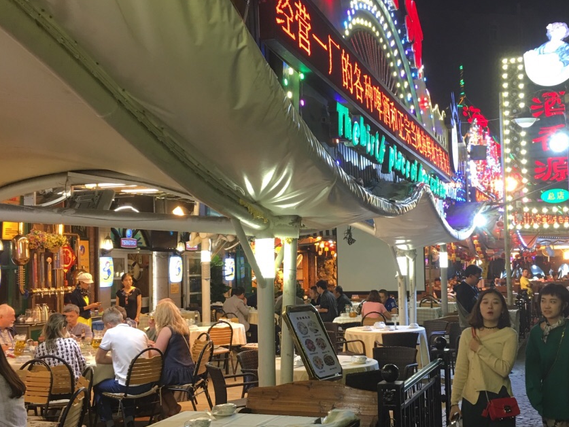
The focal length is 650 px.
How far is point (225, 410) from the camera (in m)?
5.066
